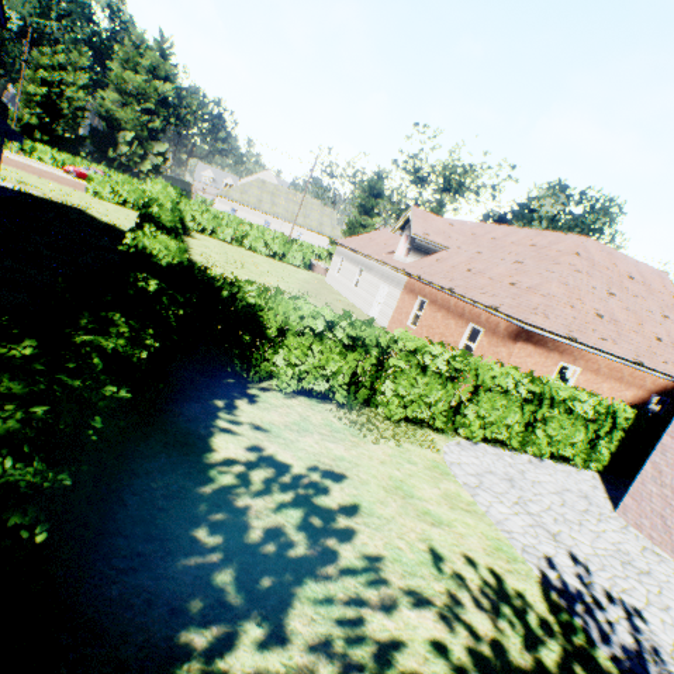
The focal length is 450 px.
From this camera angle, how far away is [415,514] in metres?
7.86

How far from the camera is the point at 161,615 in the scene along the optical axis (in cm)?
418

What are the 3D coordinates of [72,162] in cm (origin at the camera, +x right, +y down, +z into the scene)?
(-2922, -1917, 4850)

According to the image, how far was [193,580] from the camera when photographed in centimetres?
471

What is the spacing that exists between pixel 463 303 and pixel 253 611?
17328mm

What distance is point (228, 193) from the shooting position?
63052mm

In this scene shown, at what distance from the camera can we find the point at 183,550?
505 cm

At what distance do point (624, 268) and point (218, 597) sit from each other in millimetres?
23394

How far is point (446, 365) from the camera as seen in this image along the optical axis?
38.9 feet

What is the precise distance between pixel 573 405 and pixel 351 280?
72.9 feet

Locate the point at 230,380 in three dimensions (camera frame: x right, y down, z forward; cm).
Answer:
(-253, 103, 1038)

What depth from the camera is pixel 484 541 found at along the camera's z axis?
25.9 ft

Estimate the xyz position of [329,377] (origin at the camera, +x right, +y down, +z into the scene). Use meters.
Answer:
(-0.20, 0.98, 10.75)

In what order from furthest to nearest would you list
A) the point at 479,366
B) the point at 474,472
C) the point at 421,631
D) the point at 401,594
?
the point at 479,366 > the point at 474,472 > the point at 401,594 > the point at 421,631

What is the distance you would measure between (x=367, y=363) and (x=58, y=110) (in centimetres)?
6876

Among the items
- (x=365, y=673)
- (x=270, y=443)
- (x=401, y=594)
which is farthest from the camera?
(x=270, y=443)

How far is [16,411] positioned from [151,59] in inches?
3592

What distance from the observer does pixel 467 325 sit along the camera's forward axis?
764 inches

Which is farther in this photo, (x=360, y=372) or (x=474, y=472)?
(x=360, y=372)

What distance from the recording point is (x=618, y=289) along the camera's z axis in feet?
67.4

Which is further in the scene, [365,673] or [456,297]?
[456,297]

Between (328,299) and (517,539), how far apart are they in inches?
889

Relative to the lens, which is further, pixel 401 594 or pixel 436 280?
pixel 436 280
